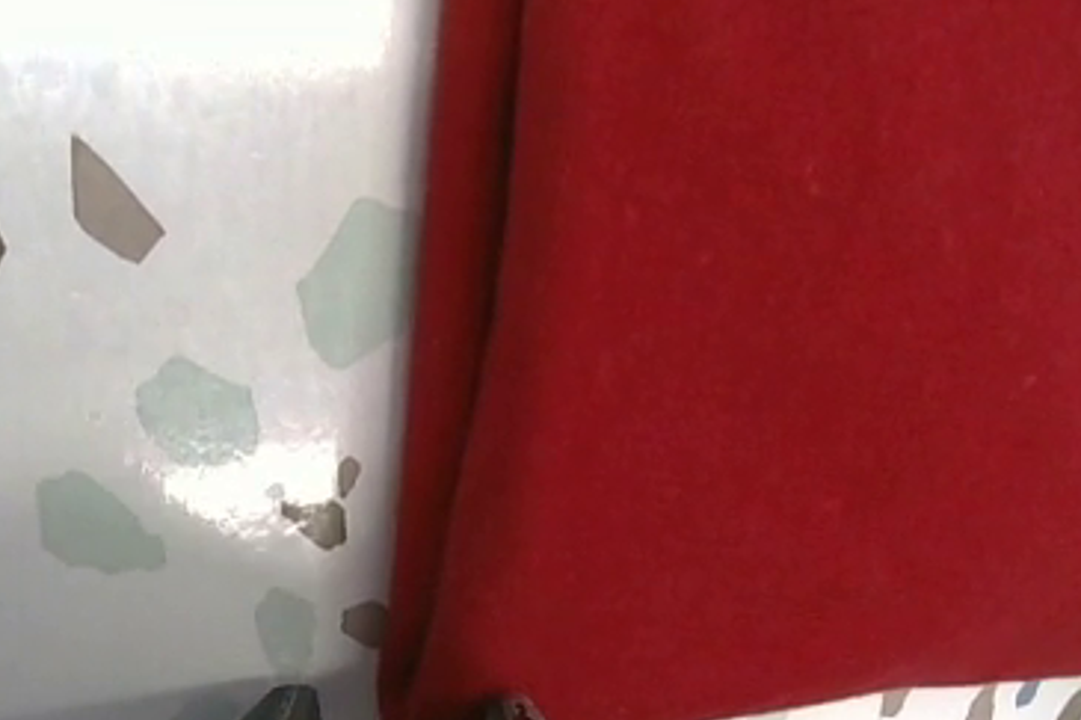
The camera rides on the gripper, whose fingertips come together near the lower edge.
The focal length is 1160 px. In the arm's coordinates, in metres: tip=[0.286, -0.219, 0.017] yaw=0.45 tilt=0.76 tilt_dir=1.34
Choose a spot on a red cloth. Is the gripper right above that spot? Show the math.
Red cloth: pixel (907, 247)
Where the gripper would land: (377, 698)
Offset right in the image ~ 0.087 m
Offset up in the image ~ 0.058 m
Image right, in the arm's axes = (cos(yaw), sin(yaw)) = (cos(0.45), sin(0.45)) = (0.900, 0.435)
Image up, in the arm's axes = (-sin(yaw), cos(yaw)) = (-0.435, 0.900)
Move = offset right * image right + offset up * image up = 0.087 * (0.900, 0.435) + 0.058 * (-0.435, 0.900) = (0.053, 0.090) m
New position = tip + move = (0.286, -0.219) + (0.053, 0.090) = (0.339, -0.129) m
Length of the move = sqrt(0.053**2 + 0.090**2) = 0.104 m
Lined up (within 0.02 m)? 0.104 >= 0.02, so no
